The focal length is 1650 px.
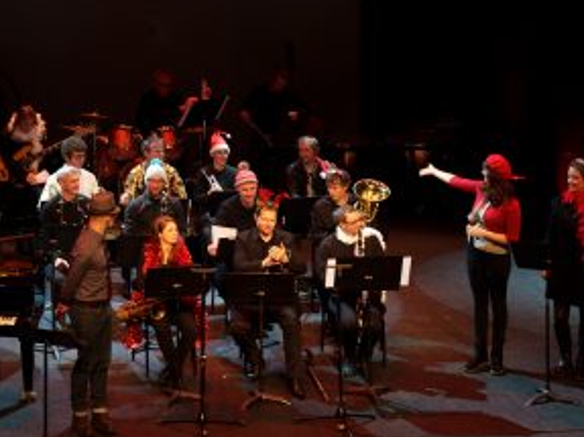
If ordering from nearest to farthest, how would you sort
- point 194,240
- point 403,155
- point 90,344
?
point 90,344 → point 194,240 → point 403,155

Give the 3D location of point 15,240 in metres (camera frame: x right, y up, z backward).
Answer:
(-2.03, -0.16, -12.12)

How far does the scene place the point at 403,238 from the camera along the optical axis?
1736cm

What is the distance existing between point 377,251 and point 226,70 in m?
7.44

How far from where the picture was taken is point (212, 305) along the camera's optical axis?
1408 cm

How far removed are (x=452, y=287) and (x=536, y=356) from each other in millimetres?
2417

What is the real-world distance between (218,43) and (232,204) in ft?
21.3

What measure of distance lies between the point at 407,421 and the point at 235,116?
8.17 metres

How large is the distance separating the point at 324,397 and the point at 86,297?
199cm

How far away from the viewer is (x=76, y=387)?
10.7 metres

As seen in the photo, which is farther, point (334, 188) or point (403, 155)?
point (403, 155)

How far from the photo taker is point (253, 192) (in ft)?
41.4

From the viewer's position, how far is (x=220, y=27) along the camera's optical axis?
18.9 metres

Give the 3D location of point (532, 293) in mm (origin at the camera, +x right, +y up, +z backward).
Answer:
(2170, -681, -14855)

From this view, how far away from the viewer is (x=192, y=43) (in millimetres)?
18858

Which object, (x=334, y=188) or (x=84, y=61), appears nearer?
(x=334, y=188)

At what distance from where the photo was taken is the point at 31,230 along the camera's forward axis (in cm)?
1238

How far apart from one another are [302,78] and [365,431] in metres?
8.78

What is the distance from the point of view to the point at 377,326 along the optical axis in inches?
471

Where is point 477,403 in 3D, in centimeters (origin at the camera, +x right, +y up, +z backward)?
(129, -129, -1144)

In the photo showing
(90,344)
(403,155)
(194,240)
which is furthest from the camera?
(403,155)

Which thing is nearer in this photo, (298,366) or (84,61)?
(298,366)

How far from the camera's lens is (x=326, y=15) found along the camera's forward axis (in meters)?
19.0
